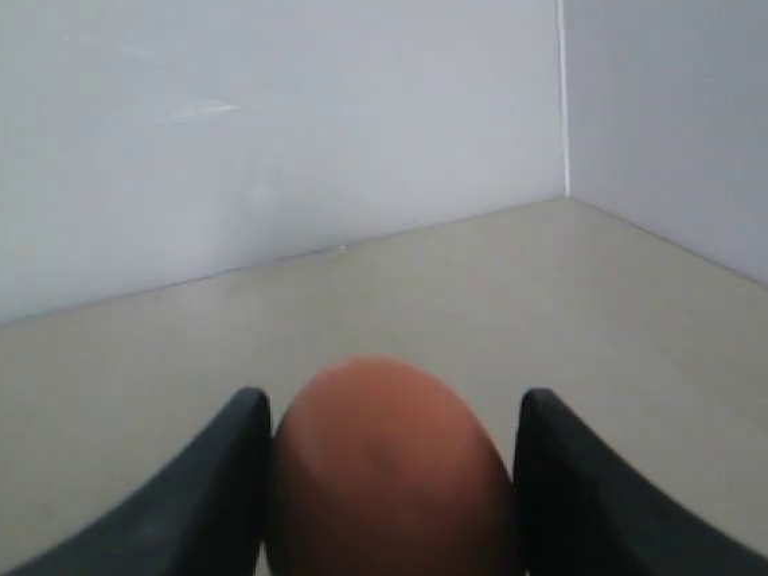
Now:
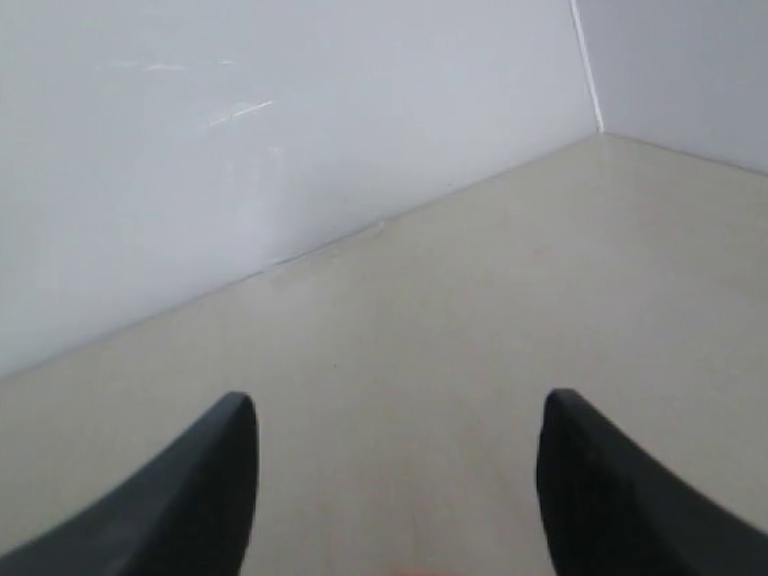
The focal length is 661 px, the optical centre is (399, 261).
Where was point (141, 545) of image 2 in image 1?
on the gripper
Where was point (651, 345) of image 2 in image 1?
[605, 416]
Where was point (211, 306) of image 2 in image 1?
[153, 304]
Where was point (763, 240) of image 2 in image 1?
[716, 328]
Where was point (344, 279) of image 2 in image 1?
[299, 299]
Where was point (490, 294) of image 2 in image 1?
[448, 338]
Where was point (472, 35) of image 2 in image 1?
[462, 80]
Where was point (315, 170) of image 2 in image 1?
[285, 183]
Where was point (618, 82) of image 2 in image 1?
[592, 151]
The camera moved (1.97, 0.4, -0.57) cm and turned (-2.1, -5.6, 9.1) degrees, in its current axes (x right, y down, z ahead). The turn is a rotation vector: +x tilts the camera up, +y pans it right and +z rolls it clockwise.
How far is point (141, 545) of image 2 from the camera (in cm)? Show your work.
Same point in image 1: it moves with the camera, so can't triangulate
Estimated depth ≈ 7.2 cm
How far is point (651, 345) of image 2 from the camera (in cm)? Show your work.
Same point in image 1: (605, 416)
Lens distortion: small
Without the rotation = (605, 416) rotated by (2.1, 5.6, -9.1) degrees = (697, 355)
Disparity in x = 697 − 651 = 46 px
Pixels from centre = 697 − 399 = 298 px
Depth = (focal length × move right − pixels from centre × move ahead) / disparity = (661 × 1.97 − 298 × (-0.57)) / 46 = (1302.17 − (-169.86)) / 46 = 1472.03 / 46 = 32.0 cm
